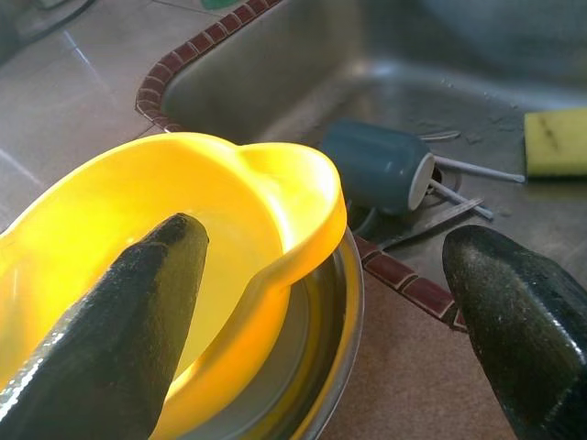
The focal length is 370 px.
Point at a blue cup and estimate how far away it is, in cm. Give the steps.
Pixel: (380, 169)
Edges: (362, 206), (384, 128)
Apparent size = √((384 - 362)² + (206 - 128)²) = 81 px
True size ≈ 7.5 cm
Distance = focal length × true size / apparent size = 370 × 7.5 / 81 = 34.3 cm
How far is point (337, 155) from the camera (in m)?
0.34
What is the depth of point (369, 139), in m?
0.33
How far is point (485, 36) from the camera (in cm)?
37.5
